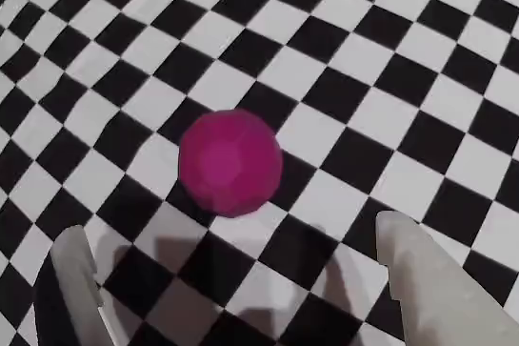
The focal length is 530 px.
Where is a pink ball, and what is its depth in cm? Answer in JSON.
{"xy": [230, 155], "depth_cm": 15.0}
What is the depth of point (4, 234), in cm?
16.5
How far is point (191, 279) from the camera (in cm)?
16.4
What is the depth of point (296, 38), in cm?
21.3
